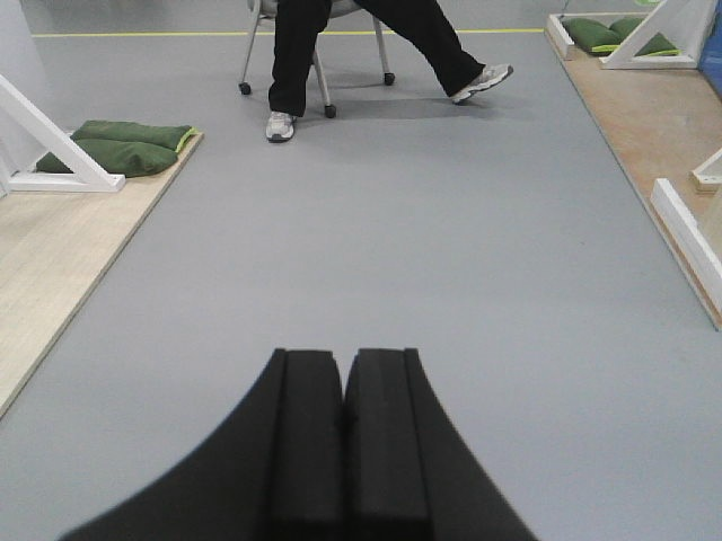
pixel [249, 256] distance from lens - 1.56 metres
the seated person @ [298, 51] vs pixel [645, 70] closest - the seated person @ [298, 51]
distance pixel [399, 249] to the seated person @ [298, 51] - 0.93 metres
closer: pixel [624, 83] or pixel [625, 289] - pixel [625, 289]
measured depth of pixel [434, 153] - 2.01 metres
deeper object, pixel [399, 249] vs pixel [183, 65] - pixel [183, 65]
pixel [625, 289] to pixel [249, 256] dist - 0.98 metres
